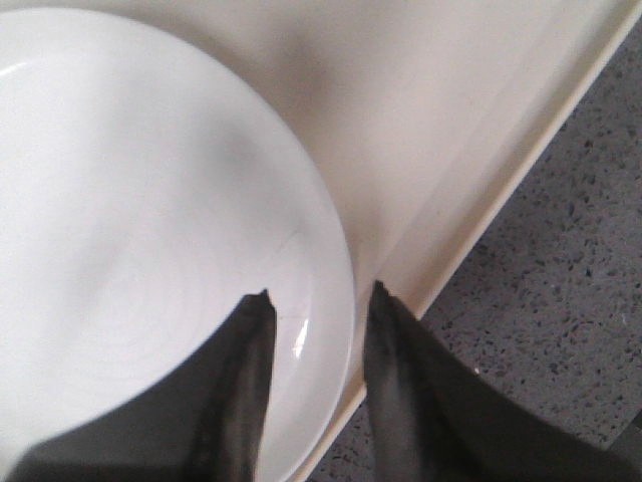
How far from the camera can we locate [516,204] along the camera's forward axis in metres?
0.165

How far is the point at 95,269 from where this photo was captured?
18.0 centimetres

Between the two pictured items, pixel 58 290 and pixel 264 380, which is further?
pixel 58 290

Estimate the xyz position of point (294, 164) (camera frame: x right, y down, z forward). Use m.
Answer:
(-0.009, -0.017, 0.155)

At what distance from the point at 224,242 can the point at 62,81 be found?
7.5cm

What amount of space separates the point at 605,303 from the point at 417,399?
11.6cm

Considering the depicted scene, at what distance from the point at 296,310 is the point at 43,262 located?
9.4 centimetres

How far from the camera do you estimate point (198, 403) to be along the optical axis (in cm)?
7.1

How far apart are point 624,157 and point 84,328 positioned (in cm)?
19.6

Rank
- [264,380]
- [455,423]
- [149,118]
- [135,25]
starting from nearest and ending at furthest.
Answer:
[455,423]
[264,380]
[135,25]
[149,118]

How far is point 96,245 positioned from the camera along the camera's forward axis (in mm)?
178

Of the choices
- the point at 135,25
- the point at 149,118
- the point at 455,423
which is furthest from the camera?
the point at 149,118

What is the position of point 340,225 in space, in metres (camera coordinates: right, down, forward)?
(0.006, 0.002, 0.159)

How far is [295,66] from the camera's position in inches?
6.38

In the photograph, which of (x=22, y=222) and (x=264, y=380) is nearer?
(x=264, y=380)

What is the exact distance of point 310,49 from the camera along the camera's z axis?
161 mm

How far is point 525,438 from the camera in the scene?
0.066 metres

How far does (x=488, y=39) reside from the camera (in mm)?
157

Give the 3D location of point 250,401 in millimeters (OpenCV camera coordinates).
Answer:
(-13, 34, 92)

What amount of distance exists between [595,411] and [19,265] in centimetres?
21.2

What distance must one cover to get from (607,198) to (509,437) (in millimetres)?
123

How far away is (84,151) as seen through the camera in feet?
0.565

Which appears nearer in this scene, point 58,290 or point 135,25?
point 135,25
